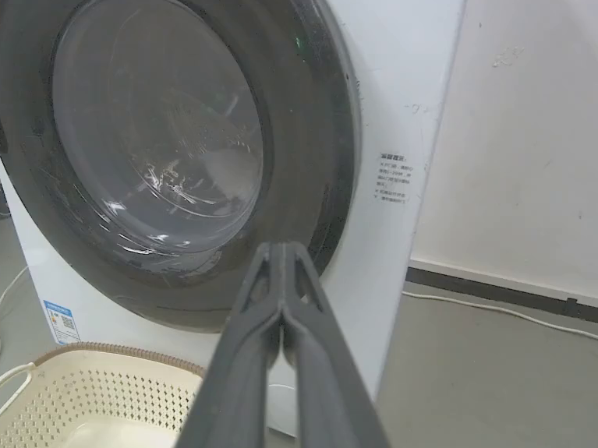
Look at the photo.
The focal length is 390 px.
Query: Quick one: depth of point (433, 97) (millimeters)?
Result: 322 mm
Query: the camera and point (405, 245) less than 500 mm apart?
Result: Yes
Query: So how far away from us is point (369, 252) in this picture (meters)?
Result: 0.401 m
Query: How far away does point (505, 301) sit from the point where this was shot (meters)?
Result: 0.940 m
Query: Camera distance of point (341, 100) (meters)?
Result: 0.305 m
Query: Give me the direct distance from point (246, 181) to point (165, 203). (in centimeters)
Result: 13.9 cm
